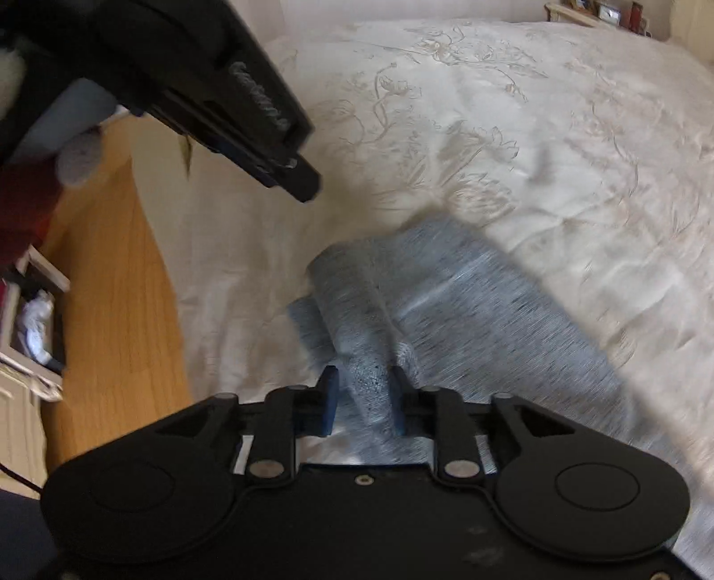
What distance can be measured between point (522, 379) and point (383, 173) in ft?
0.67

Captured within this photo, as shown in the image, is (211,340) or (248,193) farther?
(248,193)

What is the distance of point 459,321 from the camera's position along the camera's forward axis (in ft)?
0.67

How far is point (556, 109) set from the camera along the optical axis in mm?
315

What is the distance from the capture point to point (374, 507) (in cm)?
4.8

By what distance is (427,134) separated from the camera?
298 millimetres

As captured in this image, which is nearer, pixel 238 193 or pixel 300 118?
pixel 300 118

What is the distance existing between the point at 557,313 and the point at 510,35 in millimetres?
568

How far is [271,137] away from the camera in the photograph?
0.384 ft

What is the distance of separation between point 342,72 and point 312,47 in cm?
12.1

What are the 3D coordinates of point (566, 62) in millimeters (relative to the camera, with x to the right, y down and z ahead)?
(357, -414, 386)

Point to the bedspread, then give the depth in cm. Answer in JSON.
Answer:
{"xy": [491, 133], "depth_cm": 29.6}

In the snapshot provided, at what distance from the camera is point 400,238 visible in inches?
9.49

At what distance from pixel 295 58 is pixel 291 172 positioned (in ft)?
1.28

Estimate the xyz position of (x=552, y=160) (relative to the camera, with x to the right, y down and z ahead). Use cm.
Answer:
(19.0, -13.8, 27.2)

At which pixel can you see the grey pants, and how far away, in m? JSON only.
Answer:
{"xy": [469, 304], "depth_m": 0.209}

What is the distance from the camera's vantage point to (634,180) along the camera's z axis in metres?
0.25

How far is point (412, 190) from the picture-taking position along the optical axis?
0.868ft
